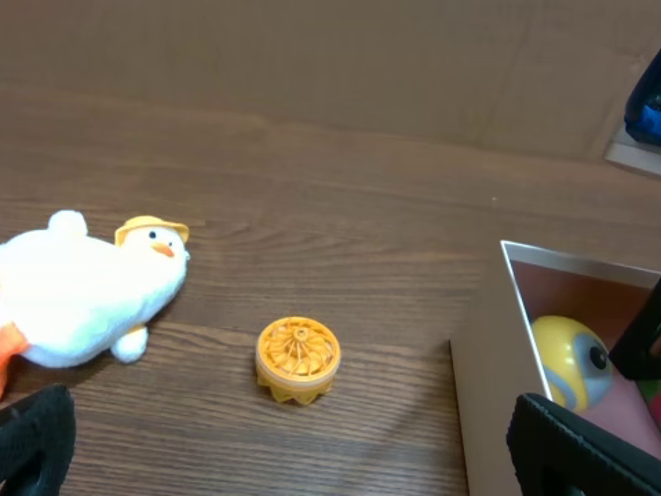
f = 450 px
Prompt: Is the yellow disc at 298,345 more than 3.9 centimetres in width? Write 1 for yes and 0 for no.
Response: 1

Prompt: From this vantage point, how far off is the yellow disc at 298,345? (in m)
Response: Maybe 0.275 metres.

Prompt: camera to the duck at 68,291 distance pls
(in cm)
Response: Close to 23.6 centimetres.

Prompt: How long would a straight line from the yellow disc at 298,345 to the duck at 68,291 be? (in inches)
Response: ~5.3 inches

